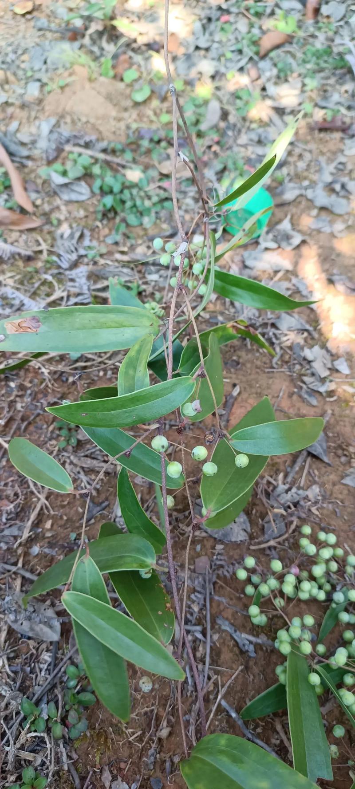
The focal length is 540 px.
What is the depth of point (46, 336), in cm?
36.7
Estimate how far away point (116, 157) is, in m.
0.69
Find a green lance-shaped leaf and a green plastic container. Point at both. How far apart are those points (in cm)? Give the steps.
Green lance-shaped leaf: at (96, 651), depth ≈ 32.2 cm
Green plastic container: at (248, 212), depth ≈ 61.7 cm
Gap in the image plane ≈ 38.4 cm
Depth gap = 61.7 - 32.2 = 29.5 cm
Straight-line distance = √(gap in the image plane² + depth gap²) = √(38.4² + 29.5²) = 48.4 cm
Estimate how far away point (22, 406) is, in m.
0.52
